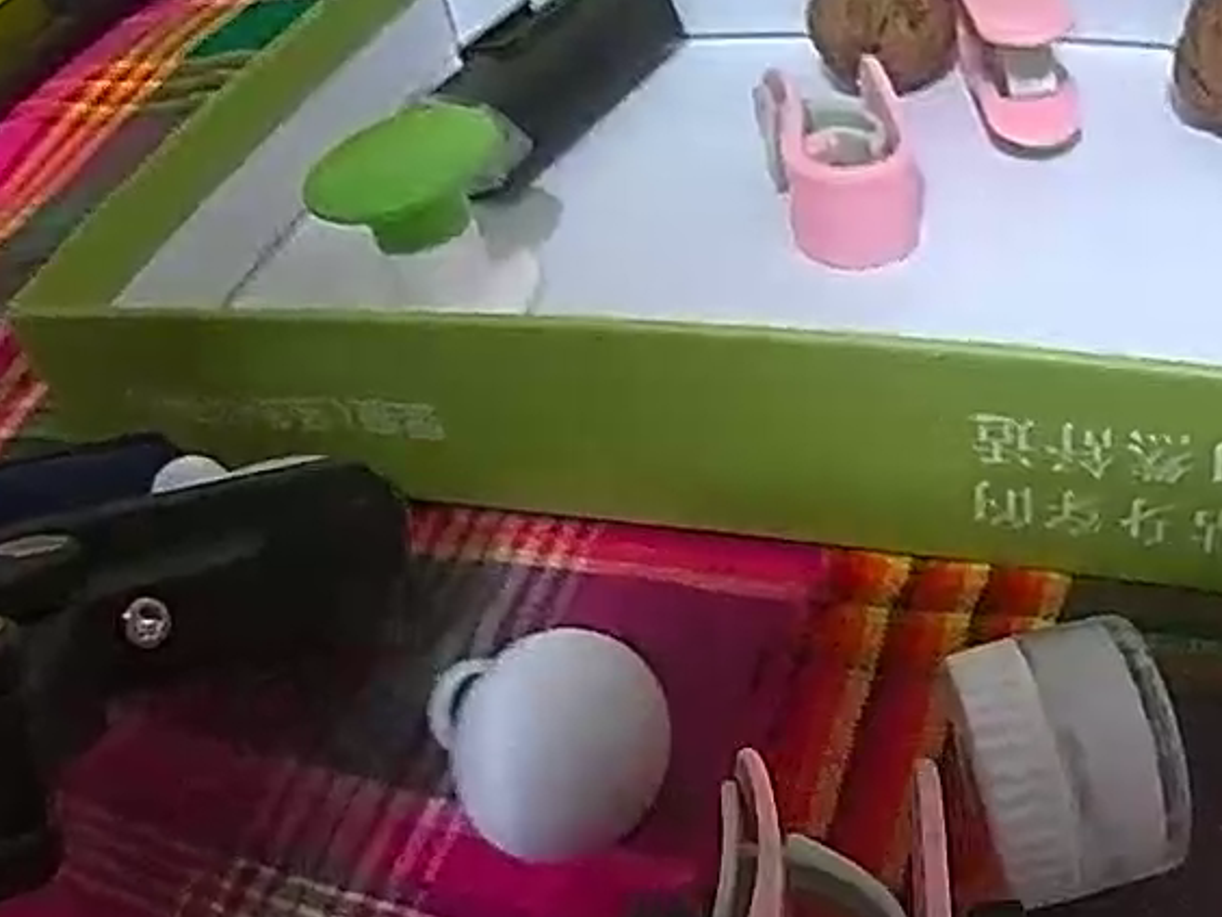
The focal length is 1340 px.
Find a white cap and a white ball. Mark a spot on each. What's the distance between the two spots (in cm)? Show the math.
White cap: at (1067, 725), depth ~ 12.3 cm
White ball: at (551, 733), depth ~ 13.7 cm
Offset in the image plane ~ 5.1 cm
Depth offset = 13.7 - 12.3 = 1.4 cm
Straight-line distance = sqrt(offset in the image plane**2 + depth offset**2) = sqrt(5.1**2 + 1.4**2) = 5.3 cm
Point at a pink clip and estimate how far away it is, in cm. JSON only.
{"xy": [839, 148], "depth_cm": 20.8}
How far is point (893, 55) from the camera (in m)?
0.235
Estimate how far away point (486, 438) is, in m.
0.172
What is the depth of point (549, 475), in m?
0.175
